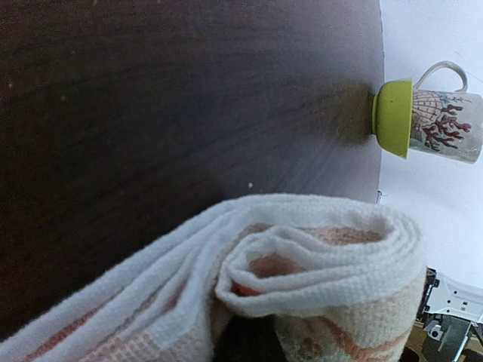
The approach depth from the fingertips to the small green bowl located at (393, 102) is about 22 centimeters.
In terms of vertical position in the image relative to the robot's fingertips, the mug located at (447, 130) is further up.
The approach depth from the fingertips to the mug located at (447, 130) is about 18 centimeters.
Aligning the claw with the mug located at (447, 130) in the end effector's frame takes 23 centimeters right and 5 centimeters up.
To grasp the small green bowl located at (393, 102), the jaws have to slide right.
